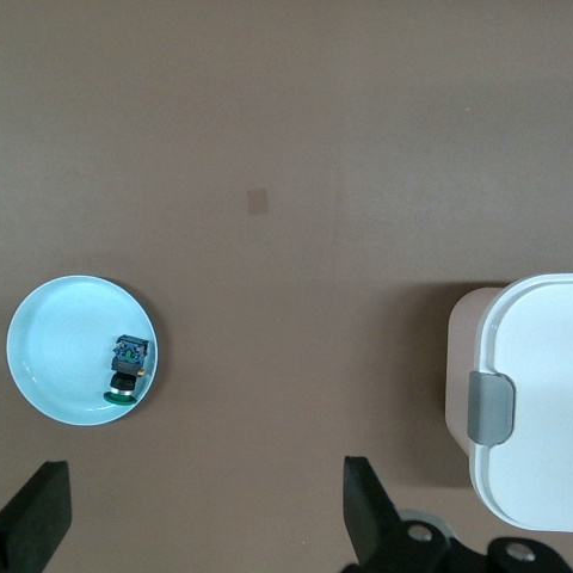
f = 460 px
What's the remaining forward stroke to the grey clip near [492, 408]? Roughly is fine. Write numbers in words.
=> Twenty-four centimetres.
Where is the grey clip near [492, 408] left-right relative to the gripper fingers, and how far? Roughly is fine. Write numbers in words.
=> Right: twenty-three centimetres.
